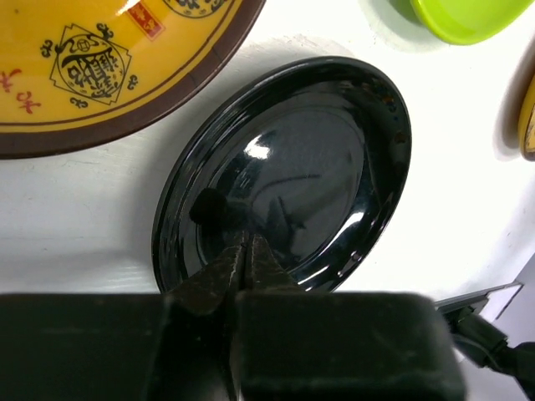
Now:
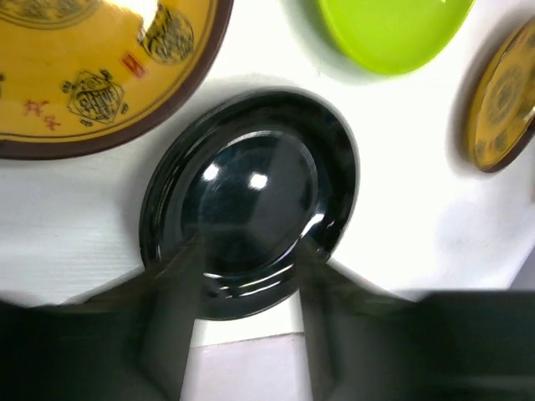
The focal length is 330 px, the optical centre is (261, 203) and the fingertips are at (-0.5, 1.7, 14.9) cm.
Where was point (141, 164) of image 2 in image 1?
[155, 158]
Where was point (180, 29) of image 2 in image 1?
out of view
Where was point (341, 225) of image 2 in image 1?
[383, 222]
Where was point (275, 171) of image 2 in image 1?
[316, 159]
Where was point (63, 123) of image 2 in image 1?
[44, 103]
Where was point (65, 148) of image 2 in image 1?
[49, 140]
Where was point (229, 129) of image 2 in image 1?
[269, 109]
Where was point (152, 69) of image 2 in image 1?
[171, 24]
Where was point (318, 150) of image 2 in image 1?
[369, 135]
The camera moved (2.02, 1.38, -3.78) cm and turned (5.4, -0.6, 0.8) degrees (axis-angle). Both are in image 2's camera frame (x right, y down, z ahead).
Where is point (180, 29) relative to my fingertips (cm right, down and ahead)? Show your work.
In image 1: out of view, so can't triangulate
Estimated depth ~ 14.1 cm
Right of the camera = (x - centre x) * depth / focal length = (180 - 261) * 14.1 / 330 = -3.5 cm
Down from the camera = (y - centre y) * depth / focal length = (29 - 203) * 14.1 / 330 = -7.4 cm
From the fingertips = (right, down, depth) - fingertips = (-3.5, -7.4, 14.1) - (-0.5, 1.7, 14.9) = (-3.0, -9.1, -0.8) cm
Would the fingertips close on that exact spot? no
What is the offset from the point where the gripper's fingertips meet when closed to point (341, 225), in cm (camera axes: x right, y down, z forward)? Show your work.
In image 1: (383, 222)
Lens distortion: small
Corrected for the turn = (383, 222) rotated by (-5.4, 0.6, -0.8) degrees = (389, 252)
Shift in x = 389 - 341 = 48 px
Pixels from centre = 389 - 261 = 128 px
Depth = (focal length * move right - pixels from centre * move ahead) / shift = (330 * 2.02 - 128 * (-3.78)) / 48 = (666.6 - (-483.84)) / 48 = 1150.44 / 48 = 24.0 cm
Right of the camera = (x - centre x) * depth / focal length = (341 - 261) * 24.0 / 330 = 5.8 cm
Down from the camera = (y - centre y) * depth / focal length = (225 - 203) * 24.0 / 330 = 1.6 cm
From the fingertips = (right, down, depth) - fingertips = (5.8, 1.6, 24.0) - (-0.5, 1.7, 14.9) = (6.3, -0.1, 9.1) cm
Would the fingertips close on that exact spot? no
